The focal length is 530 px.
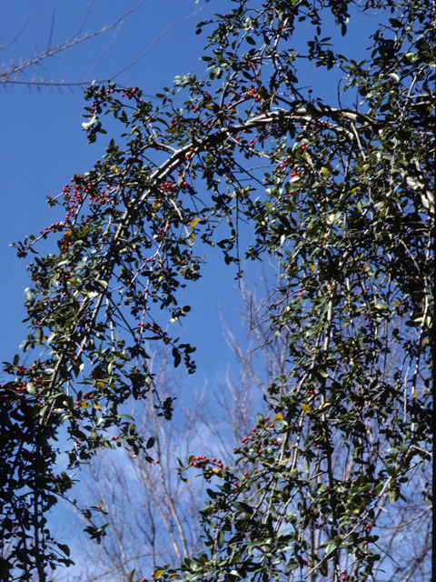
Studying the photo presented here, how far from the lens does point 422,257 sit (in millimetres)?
2145

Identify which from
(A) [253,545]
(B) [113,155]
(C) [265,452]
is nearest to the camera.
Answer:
(A) [253,545]

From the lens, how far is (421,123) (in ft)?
7.61

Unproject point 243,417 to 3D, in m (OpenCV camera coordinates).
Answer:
(0.39, 1.92, 8.05)

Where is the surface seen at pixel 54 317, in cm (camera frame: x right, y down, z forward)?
(-64, 11, 209)

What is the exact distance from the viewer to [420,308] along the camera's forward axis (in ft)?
6.65

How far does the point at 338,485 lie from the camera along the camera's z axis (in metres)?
1.87

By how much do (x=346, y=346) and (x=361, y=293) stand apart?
9.2 inches

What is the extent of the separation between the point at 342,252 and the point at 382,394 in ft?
1.86

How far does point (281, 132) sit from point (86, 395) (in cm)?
155

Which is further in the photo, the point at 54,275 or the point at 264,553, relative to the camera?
the point at 54,275

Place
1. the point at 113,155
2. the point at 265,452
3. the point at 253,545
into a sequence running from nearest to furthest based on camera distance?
the point at 253,545 < the point at 265,452 < the point at 113,155

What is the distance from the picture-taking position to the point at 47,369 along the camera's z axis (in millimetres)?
2084

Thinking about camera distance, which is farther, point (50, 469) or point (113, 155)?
point (113, 155)

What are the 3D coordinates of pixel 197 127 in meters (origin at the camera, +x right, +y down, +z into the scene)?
(-0.10, -0.77, 2.49)

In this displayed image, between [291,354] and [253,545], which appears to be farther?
[291,354]

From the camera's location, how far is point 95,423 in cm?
199

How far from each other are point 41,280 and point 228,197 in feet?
3.53

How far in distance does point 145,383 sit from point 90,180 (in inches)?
41.3

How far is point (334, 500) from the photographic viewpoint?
71.0 inches

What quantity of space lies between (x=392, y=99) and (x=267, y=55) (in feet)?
2.02

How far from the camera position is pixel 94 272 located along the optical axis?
2.16m

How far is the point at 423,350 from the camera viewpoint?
2.17m
